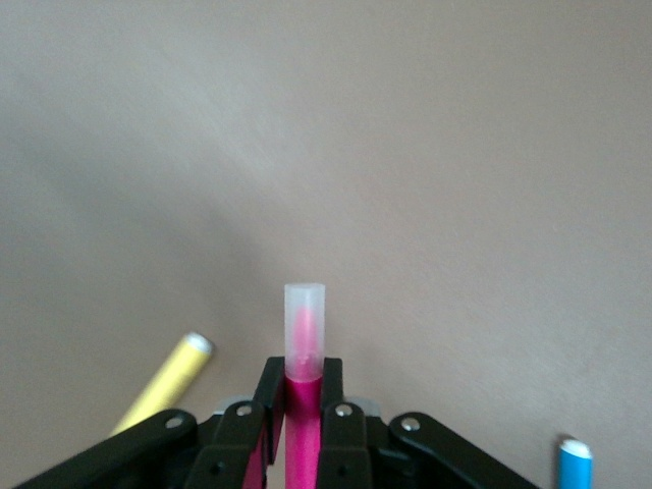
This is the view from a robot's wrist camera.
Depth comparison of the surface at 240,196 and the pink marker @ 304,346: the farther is the surface at 240,196.
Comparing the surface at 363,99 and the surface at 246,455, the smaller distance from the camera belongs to the surface at 246,455.
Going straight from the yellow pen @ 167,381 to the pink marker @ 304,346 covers 15.7 centimeters.
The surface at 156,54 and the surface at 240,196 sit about 12.9 centimeters from each other.
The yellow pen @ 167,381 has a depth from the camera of 25.8 centimeters.
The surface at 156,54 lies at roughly 29.2 centimeters from the camera.
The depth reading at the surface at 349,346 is 25.8 centimeters.
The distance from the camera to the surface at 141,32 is 29.5 centimeters.
